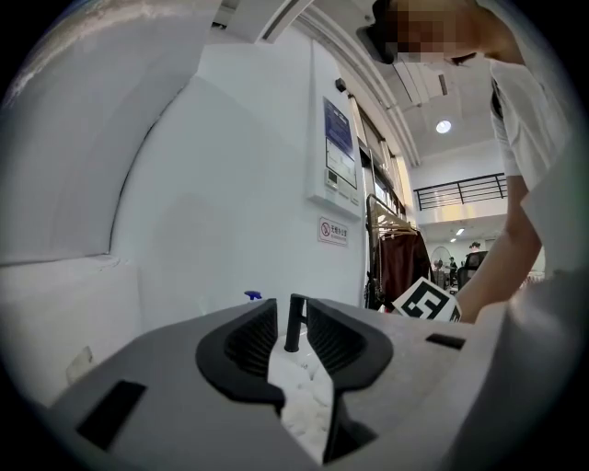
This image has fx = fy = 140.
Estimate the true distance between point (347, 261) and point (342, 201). Looks like 33.5 cm.
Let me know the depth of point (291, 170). Roughly 55.1 cm from the viewpoint.
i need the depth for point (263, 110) Its depth is about 48.2 cm.
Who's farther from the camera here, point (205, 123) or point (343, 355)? point (205, 123)
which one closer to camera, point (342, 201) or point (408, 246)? Point (342, 201) is in front.
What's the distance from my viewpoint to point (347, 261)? Roughly 73.8 cm from the viewpoint.
